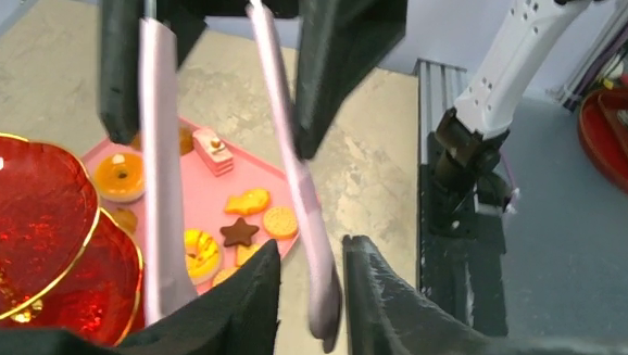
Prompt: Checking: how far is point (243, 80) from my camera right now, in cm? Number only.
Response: 79.5

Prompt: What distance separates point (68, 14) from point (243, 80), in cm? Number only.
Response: 33.7

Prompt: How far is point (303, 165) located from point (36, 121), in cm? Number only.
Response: 68.2

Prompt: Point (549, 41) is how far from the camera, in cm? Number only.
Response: 46.2

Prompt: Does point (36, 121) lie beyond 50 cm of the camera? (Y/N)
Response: Y

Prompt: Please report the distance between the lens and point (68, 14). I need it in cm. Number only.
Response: 83.4

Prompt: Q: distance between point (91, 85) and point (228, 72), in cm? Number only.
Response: 21.2

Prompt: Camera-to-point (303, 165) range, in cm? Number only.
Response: 12.9

